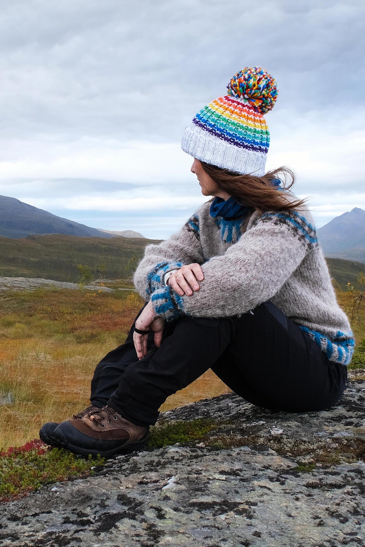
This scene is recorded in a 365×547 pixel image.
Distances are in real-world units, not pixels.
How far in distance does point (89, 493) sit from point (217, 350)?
88 cm

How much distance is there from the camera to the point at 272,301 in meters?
2.52

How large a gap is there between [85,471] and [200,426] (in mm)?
867

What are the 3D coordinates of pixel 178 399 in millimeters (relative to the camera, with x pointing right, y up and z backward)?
(-60, -2142, -6777)

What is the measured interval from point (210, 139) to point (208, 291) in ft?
3.74

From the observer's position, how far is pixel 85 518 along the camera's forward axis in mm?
1532

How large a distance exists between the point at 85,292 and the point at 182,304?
22.9 m

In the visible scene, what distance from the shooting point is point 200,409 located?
314 cm

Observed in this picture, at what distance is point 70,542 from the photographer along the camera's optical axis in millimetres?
1353

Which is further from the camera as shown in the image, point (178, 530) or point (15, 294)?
point (15, 294)

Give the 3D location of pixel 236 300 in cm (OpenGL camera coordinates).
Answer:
(28, -14, -204)

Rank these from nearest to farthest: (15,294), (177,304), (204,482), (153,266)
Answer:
(204,482) < (177,304) < (153,266) < (15,294)

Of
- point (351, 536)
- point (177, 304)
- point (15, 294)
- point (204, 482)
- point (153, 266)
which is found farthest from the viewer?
point (15, 294)

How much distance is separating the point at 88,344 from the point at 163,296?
10.1 metres

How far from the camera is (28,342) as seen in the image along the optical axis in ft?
36.1

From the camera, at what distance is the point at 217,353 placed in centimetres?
208

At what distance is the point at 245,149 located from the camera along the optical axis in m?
2.60

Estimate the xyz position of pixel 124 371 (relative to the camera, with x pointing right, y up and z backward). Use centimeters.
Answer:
(-36, -62, -252)

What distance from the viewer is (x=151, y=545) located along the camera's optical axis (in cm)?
134

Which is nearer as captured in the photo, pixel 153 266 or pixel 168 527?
pixel 168 527

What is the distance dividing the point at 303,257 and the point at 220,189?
30.6 inches

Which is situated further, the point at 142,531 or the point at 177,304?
the point at 177,304

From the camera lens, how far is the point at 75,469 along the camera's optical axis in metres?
2.07
